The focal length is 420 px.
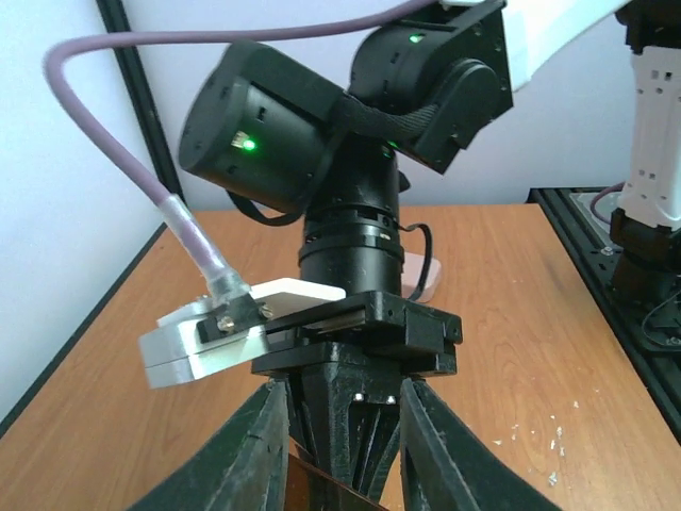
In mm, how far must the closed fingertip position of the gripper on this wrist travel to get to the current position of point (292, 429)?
111

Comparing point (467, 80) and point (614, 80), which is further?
point (614, 80)

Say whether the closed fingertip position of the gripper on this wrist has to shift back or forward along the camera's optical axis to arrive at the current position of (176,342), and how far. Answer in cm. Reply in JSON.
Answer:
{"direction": "forward", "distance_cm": 5.4}

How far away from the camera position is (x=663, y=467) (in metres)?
0.375

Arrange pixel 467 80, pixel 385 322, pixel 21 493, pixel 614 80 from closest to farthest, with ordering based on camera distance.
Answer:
pixel 385 322 < pixel 467 80 < pixel 21 493 < pixel 614 80

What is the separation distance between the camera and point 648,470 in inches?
14.75

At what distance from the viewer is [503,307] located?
558 millimetres

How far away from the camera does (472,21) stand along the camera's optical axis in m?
0.200

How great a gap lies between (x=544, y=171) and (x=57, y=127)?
0.820m

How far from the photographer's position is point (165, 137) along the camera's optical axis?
32.28 inches

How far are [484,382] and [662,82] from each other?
0.332 meters

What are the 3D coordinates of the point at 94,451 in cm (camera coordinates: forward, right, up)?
(43.4, -25.6, -20.5)

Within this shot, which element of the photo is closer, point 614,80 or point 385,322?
point 385,322

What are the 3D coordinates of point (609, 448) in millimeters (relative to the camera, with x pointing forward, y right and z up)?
(393, 260, -183)

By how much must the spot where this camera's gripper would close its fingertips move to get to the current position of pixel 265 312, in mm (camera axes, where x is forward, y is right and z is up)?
(72, -30, 13)

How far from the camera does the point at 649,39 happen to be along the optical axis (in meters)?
0.347

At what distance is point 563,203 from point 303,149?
702 mm

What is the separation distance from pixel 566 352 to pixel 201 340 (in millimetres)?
473

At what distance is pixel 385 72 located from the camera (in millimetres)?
219

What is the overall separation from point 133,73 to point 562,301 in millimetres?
787

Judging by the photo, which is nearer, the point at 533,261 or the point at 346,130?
the point at 346,130

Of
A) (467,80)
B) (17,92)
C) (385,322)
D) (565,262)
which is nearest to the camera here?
(385,322)

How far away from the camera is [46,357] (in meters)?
0.570

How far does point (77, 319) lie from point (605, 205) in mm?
903

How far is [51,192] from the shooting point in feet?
1.898

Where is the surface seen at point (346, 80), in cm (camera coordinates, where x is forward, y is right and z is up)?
(73.1, 1.7, 31.0)

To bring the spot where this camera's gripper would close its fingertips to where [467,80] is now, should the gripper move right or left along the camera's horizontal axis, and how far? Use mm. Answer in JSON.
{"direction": "right", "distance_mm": 61}
